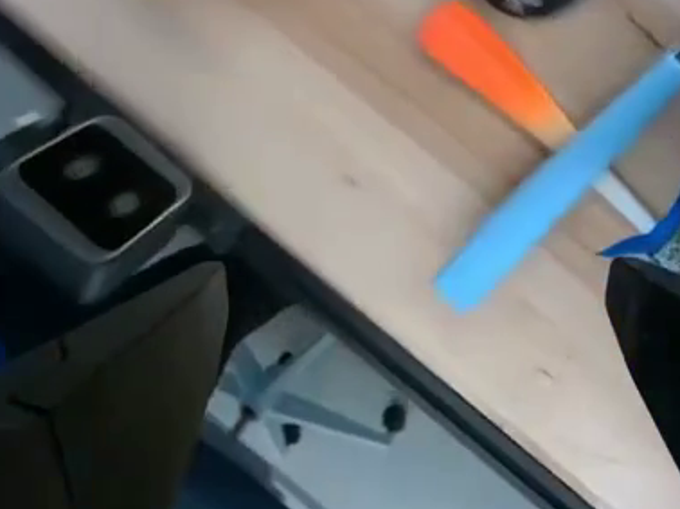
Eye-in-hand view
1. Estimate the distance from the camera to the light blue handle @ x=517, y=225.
About 16.2 centimetres.
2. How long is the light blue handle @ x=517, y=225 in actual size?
It measures roughly 9.1 centimetres.
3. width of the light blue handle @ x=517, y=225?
1.3 centimetres wide.
